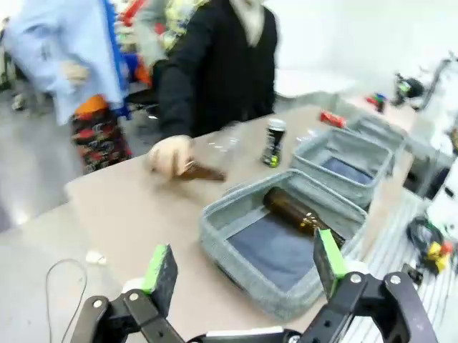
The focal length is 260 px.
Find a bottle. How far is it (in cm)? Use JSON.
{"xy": [279, 201], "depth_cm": 54.5}
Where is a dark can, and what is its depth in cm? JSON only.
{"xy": [270, 157], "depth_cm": 71.8}
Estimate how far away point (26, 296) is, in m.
0.997
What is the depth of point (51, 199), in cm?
158.6
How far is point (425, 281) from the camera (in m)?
0.573
